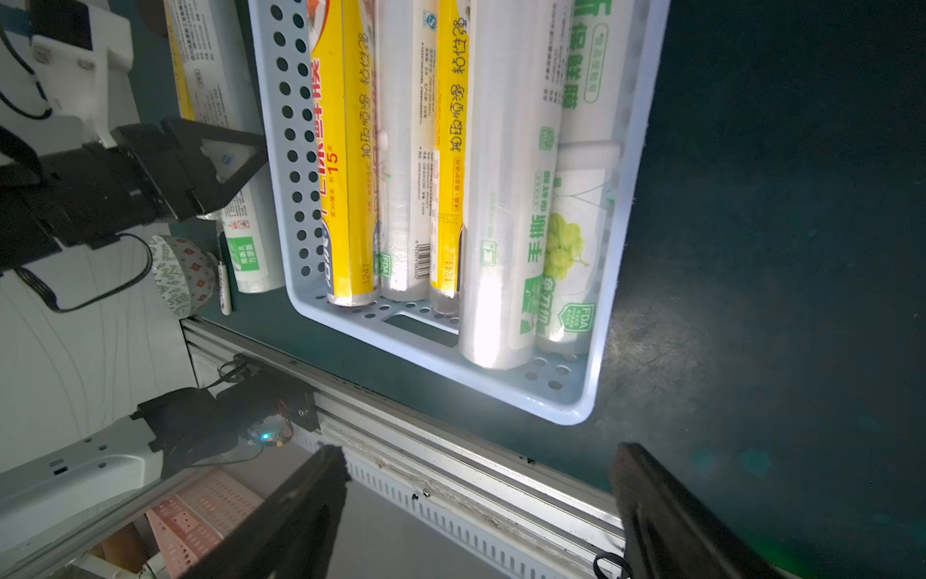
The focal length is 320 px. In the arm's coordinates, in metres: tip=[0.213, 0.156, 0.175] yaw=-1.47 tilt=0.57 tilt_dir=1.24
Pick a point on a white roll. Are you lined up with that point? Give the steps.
White roll: at (519, 31)
Where the gripper would land: (578, 333)
Error right in the image ≈ -0.025 m
Error up in the image ≈ 0.137 m
Image right, in the arm's axes = (cos(yaw), sin(yaw)) = (cos(-1.47), sin(-1.47)) = (0.101, -0.995)
Image up, in the arm's axes = (-sin(yaw), cos(yaw)) = (0.995, 0.101)
Move = error right × image right + error up × image up = -0.025 × (0.101, -0.995) + 0.137 × (0.995, 0.101) = (0.134, 0.039) m
Target = tip + move = (0.213, 0.156) + (0.134, 0.039) = (0.347, 0.195) m
Length of the move = √(0.134² + 0.039²) = 0.140 m
Lined up (within 0.02 m)? 0.140 ≥ 0.02, so no
